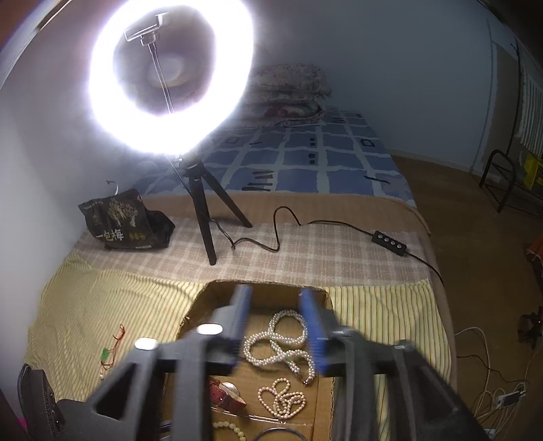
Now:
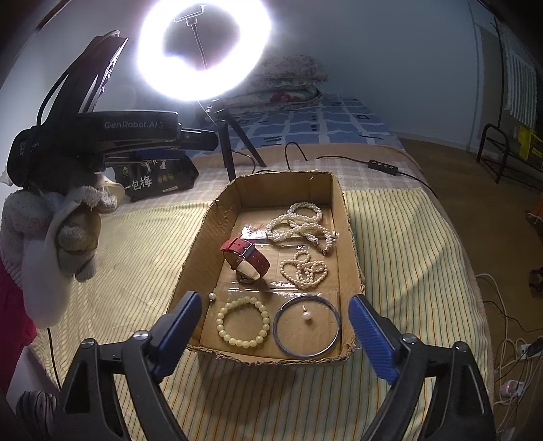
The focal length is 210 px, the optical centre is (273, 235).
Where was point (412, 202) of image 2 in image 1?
[415, 306]
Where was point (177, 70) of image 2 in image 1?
[134, 111]
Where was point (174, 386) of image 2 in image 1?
out of view
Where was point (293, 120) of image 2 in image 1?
[288, 144]
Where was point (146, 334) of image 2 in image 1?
on the gripper
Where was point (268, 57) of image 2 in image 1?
[265, 67]
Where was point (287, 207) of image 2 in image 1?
[271, 313]
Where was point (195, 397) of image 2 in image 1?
out of view
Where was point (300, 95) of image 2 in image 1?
[299, 111]
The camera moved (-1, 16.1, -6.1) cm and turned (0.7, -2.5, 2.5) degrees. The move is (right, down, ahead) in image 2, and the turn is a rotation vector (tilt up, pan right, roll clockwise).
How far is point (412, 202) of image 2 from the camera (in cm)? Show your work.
In image 1: (415, 306)
Lens distortion: too large to triangulate
Depth ≈ 30.4 cm
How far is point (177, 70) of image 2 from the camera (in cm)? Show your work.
In image 1: (134, 111)
Lens distortion: too large to triangulate
Depth ≈ 29.2 cm
